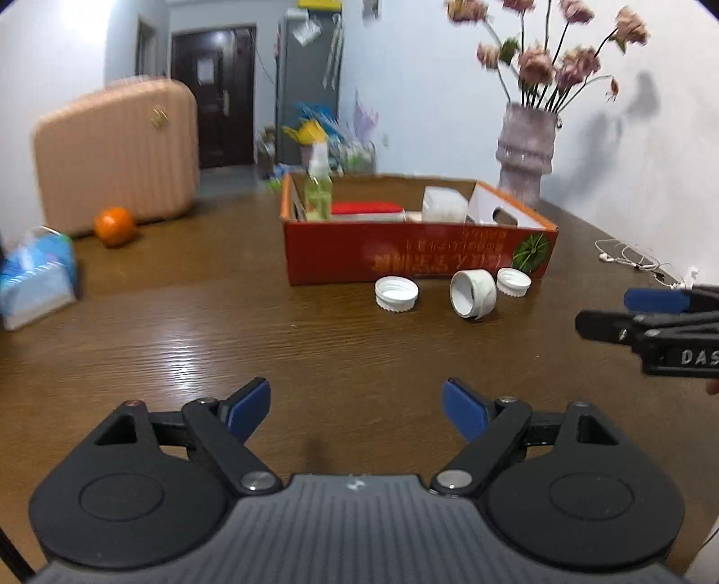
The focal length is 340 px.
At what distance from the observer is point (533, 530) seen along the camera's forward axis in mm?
41

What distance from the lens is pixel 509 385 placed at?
0.240 metres

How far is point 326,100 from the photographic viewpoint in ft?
8.720

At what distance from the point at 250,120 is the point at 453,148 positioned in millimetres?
3784

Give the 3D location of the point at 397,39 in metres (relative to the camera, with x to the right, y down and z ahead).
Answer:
(0.229, -1.481, 1.480)

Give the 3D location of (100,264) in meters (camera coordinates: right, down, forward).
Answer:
(-0.354, -0.049, 0.362)

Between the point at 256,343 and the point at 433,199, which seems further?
the point at 433,199

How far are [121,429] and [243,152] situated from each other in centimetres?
489.3

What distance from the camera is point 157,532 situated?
0.126 ft

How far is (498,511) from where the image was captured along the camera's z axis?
48mm

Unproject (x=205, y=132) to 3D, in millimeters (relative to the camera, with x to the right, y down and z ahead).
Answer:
(-2089, -2297, 3864)

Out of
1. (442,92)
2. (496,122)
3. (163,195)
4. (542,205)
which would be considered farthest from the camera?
(442,92)

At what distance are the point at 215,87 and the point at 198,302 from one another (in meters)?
4.668

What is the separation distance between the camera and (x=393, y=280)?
33.1 cm

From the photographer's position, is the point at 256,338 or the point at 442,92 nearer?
the point at 256,338

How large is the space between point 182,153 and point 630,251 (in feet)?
2.919

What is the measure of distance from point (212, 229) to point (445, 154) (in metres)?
1.182

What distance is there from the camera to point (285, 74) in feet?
7.937

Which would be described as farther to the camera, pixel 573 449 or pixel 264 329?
pixel 264 329

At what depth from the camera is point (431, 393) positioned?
0.760ft

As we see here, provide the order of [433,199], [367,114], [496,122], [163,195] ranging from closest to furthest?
[433,199], [163,195], [496,122], [367,114]

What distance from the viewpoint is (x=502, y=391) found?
0.234 m

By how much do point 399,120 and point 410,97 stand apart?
0.601 feet
